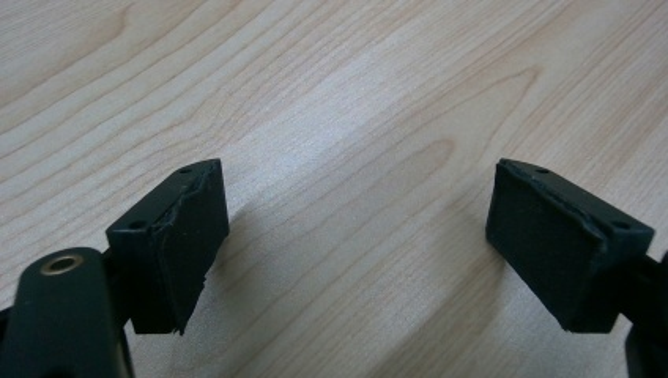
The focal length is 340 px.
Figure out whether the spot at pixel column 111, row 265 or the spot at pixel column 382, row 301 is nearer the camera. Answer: The spot at pixel column 111, row 265, it seems.
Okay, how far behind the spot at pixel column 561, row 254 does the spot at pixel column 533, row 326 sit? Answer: 2.2 cm, approximately.
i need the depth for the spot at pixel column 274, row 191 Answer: Looks like 10.7 cm.
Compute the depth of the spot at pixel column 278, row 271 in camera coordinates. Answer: Around 9.7 cm.
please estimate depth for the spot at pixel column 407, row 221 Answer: The spot at pixel column 407, row 221 sits about 10.3 cm away.
